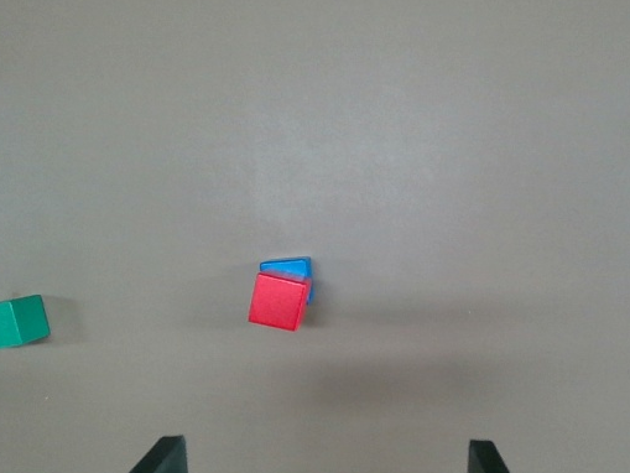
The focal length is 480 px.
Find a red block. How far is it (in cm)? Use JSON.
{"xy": [279, 299], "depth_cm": 46.3}
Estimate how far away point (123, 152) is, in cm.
54.5
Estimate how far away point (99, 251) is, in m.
0.557
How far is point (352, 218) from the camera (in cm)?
55.3
